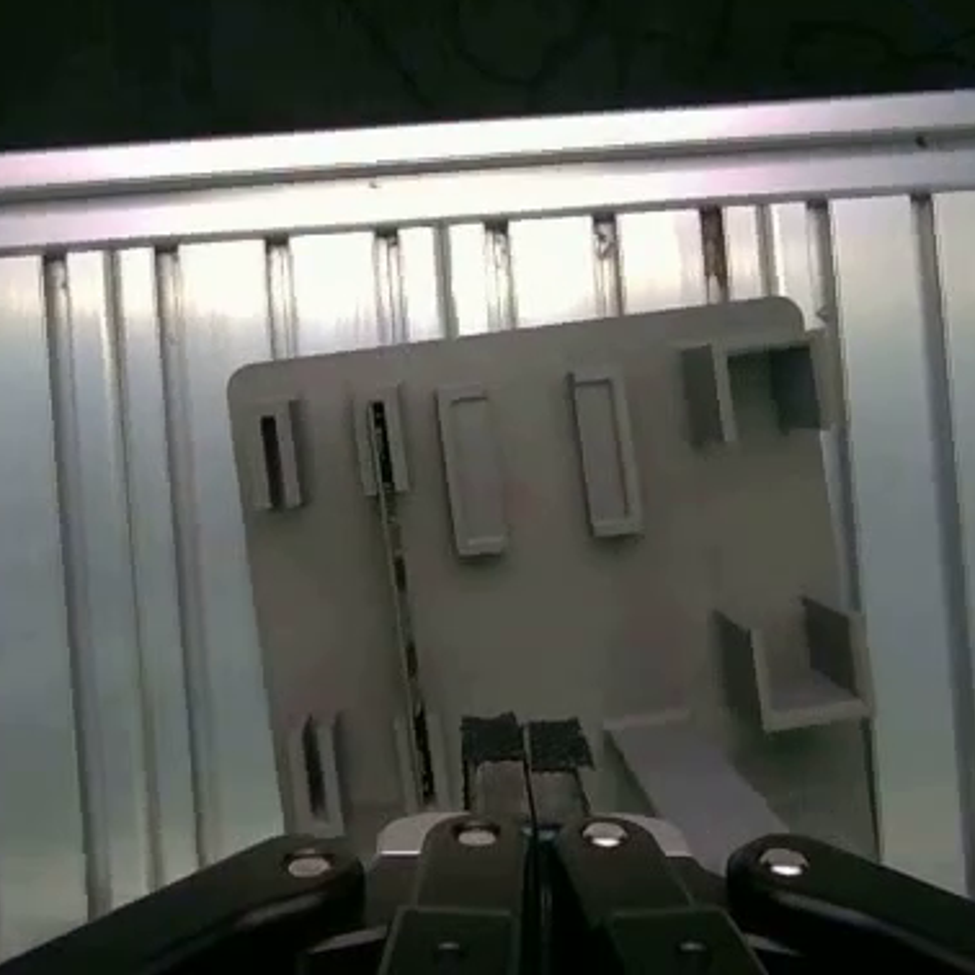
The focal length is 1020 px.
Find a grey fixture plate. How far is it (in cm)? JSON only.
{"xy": [610, 481], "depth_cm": 35.6}
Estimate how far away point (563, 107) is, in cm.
121.8
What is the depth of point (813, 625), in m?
0.357
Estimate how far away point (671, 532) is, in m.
0.364
